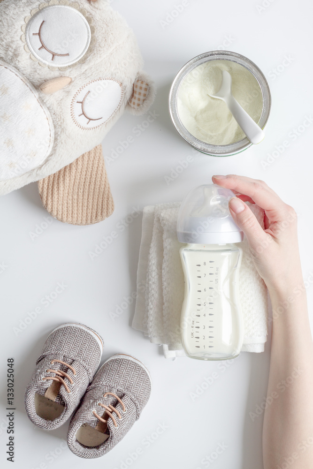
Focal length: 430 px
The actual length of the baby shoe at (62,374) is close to 5.0 inches.
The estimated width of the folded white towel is 6.4 inches.
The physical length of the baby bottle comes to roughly 6.9 inches.
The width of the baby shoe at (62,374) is 2.6 inches.
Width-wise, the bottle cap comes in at 2.6 inches.
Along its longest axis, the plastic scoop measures 3.0 inches.
